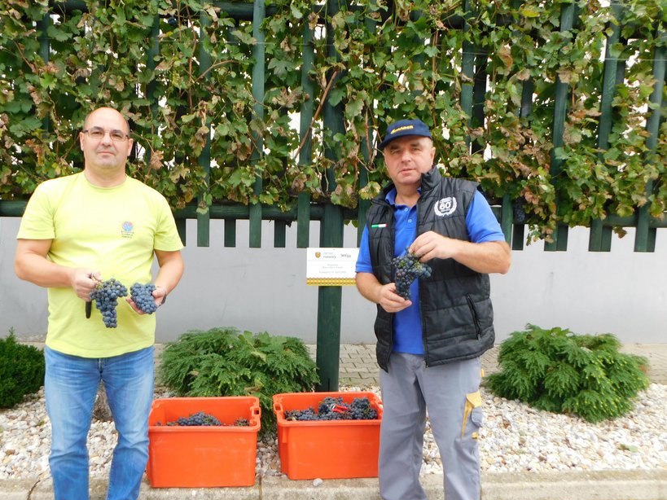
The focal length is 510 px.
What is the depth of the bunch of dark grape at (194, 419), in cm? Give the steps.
Edges: (167, 422), (221, 422)
Real span: about 30.1 cm
Apparent span = 221 - 167 = 54 px
Depth = focal length * real span / apparent span = 510 * 30.1 / 54 = 284.3 cm
